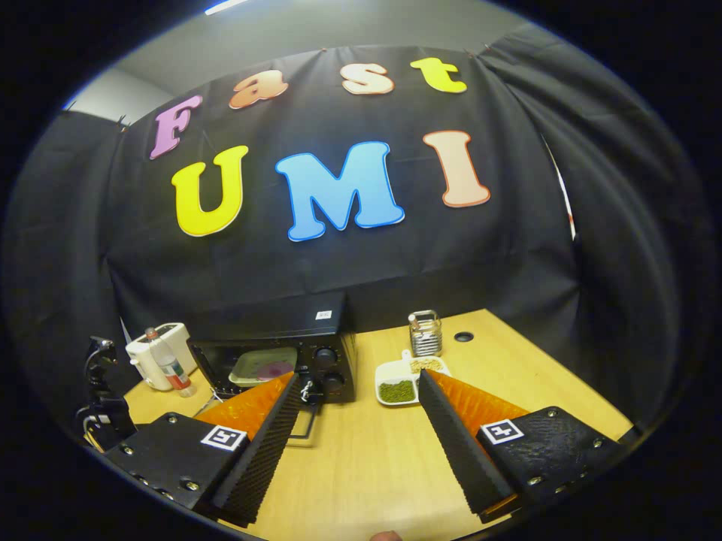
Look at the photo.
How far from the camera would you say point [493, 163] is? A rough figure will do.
Roughly 0.63 meters
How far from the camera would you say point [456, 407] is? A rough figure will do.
Roughly 0.09 meters
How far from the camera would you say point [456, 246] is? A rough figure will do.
Roughly 0.68 meters
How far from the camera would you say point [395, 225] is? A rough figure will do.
Roughly 0.68 meters
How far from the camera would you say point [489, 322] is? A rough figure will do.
Roughly 0.64 meters
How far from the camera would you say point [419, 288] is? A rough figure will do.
Roughly 0.72 meters
